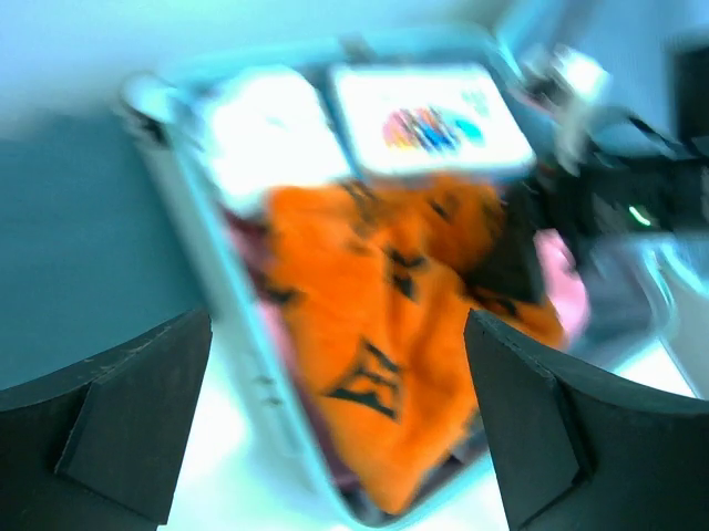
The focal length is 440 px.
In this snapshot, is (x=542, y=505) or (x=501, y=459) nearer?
(x=542, y=505)

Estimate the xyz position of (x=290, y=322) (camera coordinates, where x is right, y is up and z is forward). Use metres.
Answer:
(-0.050, -0.041, 0.318)

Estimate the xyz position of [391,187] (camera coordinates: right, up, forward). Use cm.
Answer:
(3.1, 7.5, 41.5)

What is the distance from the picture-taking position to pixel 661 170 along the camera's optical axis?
27.2 cm

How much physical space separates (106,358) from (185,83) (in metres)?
0.352

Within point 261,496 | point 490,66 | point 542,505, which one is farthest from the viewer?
point 490,66

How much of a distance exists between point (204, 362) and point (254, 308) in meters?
0.184

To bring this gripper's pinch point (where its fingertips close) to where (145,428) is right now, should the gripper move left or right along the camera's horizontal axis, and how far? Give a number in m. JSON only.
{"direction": "left", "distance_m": 0.044}

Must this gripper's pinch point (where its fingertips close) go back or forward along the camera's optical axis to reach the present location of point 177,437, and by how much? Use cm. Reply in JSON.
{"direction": "back", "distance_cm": 2.8}

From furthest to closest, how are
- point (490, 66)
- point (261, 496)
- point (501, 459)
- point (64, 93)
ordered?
point (490, 66), point (64, 93), point (261, 496), point (501, 459)

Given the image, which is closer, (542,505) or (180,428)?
(542,505)

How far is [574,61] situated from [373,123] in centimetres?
20.3

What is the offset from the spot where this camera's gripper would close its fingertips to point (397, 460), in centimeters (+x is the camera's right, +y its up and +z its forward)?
(3.3, -11.3, 14.3)

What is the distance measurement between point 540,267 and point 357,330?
144mm

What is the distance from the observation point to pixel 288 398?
31.3 centimetres

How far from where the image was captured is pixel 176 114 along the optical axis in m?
0.384

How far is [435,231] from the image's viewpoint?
15.29 inches

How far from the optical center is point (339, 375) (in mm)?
303

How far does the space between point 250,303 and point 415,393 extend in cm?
13.9

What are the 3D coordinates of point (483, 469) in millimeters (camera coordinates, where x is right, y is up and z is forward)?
(96, -157, 333)

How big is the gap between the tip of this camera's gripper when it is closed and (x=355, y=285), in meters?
0.182

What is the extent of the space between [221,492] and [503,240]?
31.6 cm

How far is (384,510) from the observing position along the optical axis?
298 mm

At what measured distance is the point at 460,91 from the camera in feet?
1.646

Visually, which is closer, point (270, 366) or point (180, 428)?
point (180, 428)

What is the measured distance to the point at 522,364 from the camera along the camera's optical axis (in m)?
0.098

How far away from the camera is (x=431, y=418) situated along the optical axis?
0.306 meters
